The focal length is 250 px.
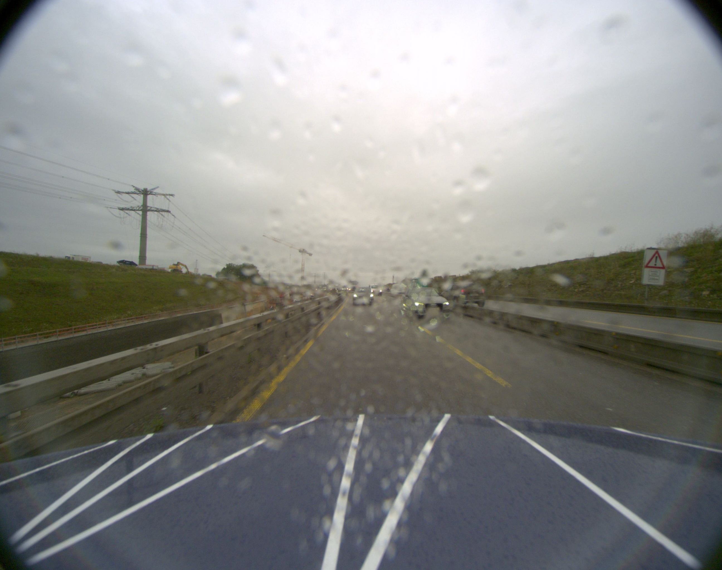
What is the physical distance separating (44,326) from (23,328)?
5.92 ft

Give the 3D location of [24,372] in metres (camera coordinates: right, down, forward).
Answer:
(-39.55, 9.92, 29.66)

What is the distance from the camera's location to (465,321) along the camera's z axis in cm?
1118

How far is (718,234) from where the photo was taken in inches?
743

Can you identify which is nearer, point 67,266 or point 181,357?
point 181,357

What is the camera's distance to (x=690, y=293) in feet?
50.5

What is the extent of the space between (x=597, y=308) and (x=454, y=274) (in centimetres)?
5235

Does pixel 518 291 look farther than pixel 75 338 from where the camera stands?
No

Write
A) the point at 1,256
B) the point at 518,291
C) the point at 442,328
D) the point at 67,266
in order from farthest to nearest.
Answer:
the point at 67,266, the point at 1,256, the point at 518,291, the point at 442,328

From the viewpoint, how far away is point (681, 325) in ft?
29.9

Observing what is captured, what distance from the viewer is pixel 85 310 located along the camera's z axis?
42014 millimetres

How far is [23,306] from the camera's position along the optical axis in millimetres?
35678

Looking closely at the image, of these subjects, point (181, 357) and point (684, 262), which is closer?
point (181, 357)

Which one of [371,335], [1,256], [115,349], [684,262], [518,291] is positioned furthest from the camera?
[1,256]

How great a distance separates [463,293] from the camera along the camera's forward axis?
616 inches

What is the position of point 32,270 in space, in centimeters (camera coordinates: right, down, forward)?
(-5553, -293, 4261)

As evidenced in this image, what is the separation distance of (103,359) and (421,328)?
2018 inches

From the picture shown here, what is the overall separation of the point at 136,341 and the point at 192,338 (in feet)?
45.7

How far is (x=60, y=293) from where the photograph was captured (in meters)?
41.7

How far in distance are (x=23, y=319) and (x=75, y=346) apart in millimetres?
7026

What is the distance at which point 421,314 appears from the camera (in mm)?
11898

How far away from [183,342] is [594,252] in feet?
234

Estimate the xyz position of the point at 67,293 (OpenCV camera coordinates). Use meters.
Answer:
(-49.72, 0.97, 42.81)
